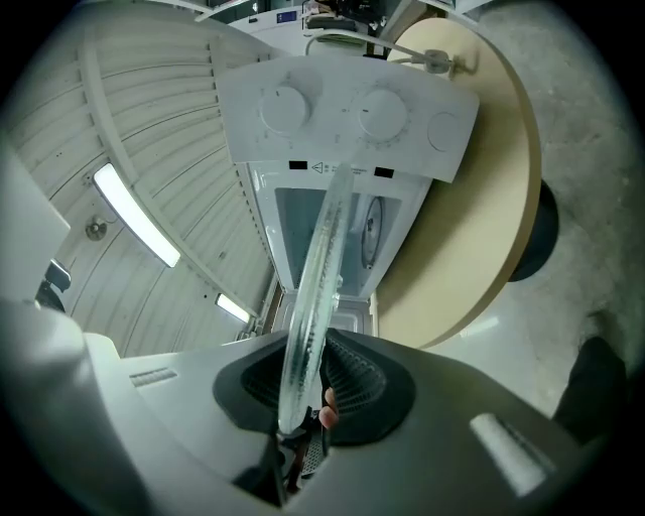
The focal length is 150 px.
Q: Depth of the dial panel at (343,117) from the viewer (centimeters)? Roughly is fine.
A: 11 cm
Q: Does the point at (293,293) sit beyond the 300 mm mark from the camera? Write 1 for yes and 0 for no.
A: 1
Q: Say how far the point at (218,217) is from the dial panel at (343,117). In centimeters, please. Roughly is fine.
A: 333 cm
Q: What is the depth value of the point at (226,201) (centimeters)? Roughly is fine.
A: 277 cm
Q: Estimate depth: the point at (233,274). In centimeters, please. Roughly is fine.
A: 337 cm
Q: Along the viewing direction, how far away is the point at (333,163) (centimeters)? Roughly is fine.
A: 16 cm
